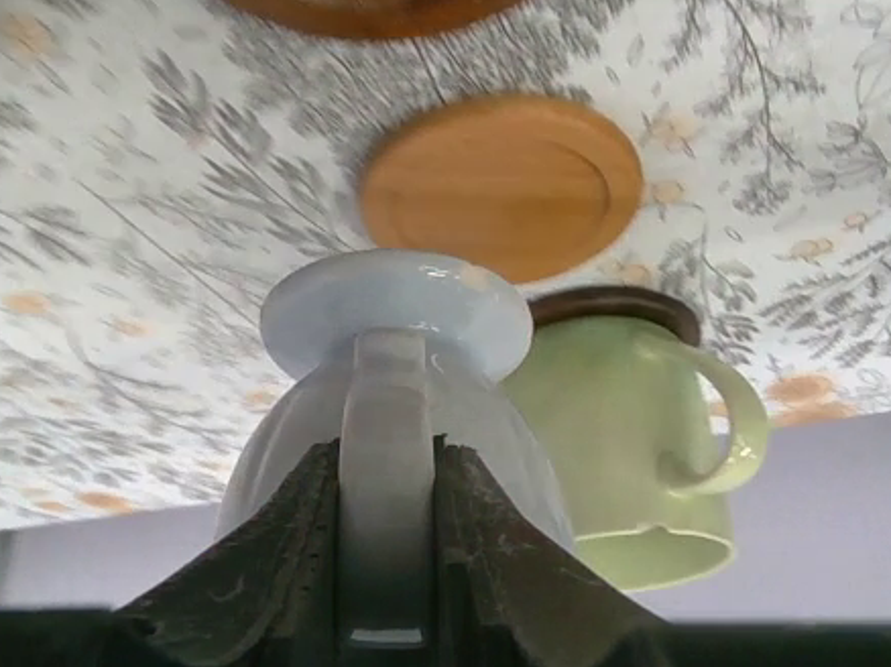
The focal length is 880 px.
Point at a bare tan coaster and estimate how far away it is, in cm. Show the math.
Location: (503, 186)
Edge pixels: (373, 145), (634, 215)
Size in the image = sqrt((634 - 373)**2 + (215 - 145)**2) = 270 px
Real size ~ 8.8 cm
Depth = focal length * real size / size in the image = 880 * 8.8 / 270 = 28.7 cm
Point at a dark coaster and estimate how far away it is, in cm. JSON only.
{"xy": [619, 308], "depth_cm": 33.5}
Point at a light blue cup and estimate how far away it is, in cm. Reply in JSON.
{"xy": [391, 336], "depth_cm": 18.6}
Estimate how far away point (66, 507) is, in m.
0.556
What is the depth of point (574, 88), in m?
0.244
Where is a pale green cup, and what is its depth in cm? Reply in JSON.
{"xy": [615, 448], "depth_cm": 30.0}
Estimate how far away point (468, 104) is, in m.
0.247
